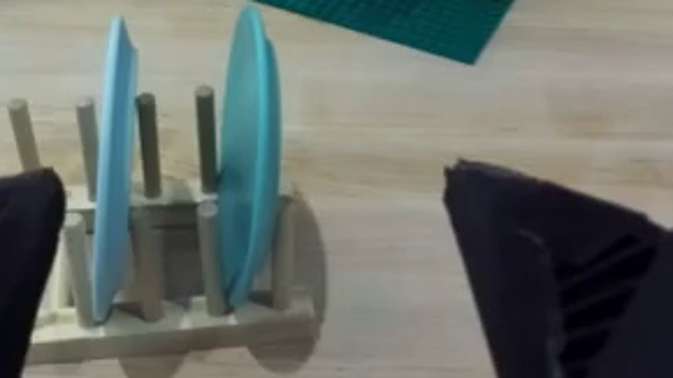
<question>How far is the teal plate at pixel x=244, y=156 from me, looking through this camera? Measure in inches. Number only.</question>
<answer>11.7</answer>
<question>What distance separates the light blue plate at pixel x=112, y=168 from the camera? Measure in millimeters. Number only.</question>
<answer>269</answer>
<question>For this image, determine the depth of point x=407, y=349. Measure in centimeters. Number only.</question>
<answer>34.6</answer>
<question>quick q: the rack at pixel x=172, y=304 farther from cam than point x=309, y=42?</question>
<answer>No</answer>
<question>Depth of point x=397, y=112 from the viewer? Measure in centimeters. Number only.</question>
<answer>45.0</answer>
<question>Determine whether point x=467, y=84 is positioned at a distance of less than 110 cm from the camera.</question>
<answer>Yes</answer>
